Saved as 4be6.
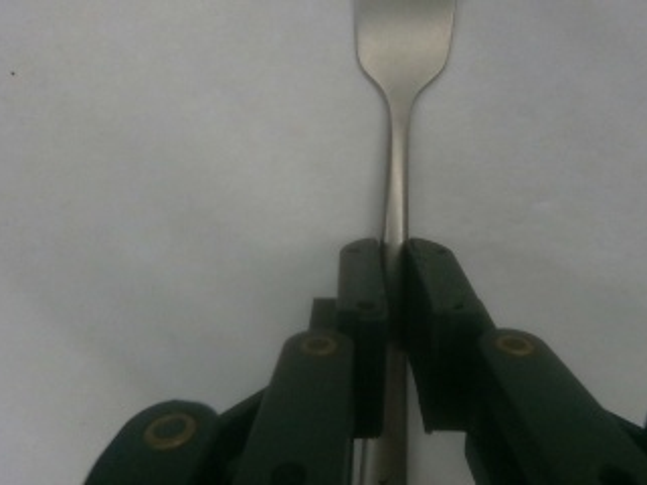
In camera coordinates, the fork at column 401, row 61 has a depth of 10.5 cm.
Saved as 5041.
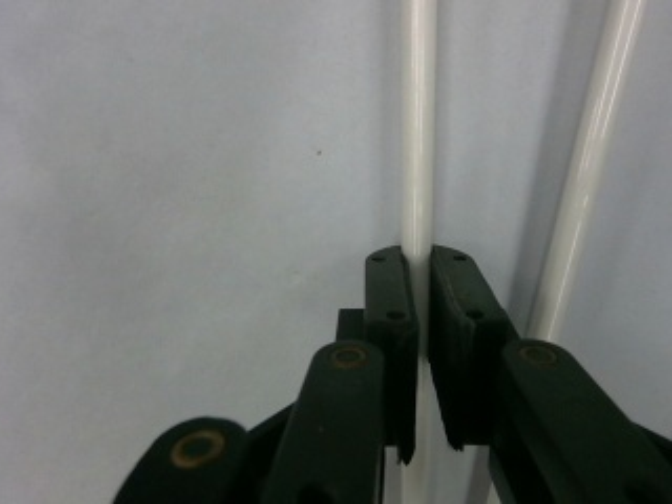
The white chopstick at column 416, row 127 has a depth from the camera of 10.5 cm.
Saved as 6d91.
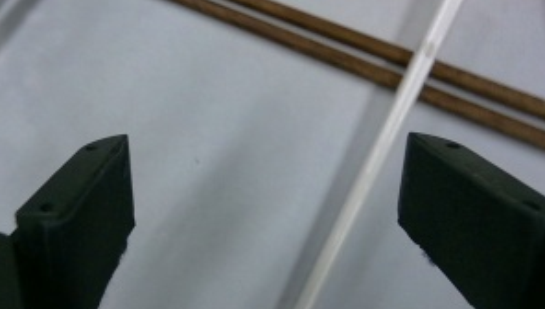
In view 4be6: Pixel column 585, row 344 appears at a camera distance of 10.8 cm.
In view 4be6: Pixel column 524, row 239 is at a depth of 10.7 cm.
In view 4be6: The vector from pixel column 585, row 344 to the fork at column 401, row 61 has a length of 8.5 cm.
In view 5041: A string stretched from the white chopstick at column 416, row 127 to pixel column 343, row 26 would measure 2.9 cm.
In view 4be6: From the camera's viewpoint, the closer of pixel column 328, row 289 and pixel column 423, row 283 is pixel column 423, row 283.
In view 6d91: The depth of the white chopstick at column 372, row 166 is 16.0 cm.
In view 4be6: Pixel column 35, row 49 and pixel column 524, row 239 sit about 13.1 cm from each other.
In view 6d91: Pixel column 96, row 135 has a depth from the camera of 15.0 cm.
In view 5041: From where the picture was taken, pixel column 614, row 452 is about 4.6 cm away.
